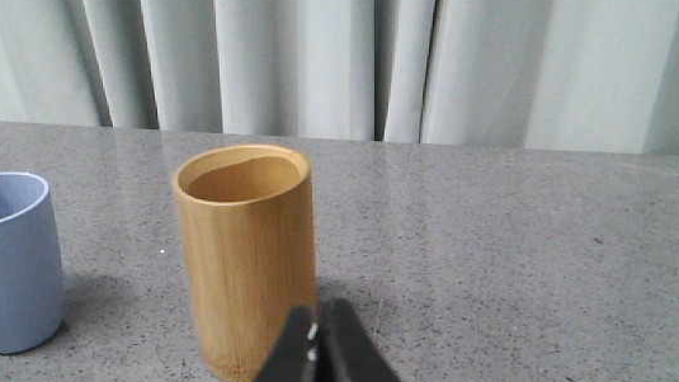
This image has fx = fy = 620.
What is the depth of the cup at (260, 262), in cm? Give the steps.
True size ≈ 7.4 cm
Opposite edges: (187, 267), (314, 260)
Size in the image = √((314 − 187)² + (267 − 260)²) = 127 px
Distance from the camera = focal length × true size ÷ size in the image = 620 × 7.4 ÷ 127 = 36.1 cm
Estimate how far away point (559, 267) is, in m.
0.490
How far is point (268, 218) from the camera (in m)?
0.336
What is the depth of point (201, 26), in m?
0.756
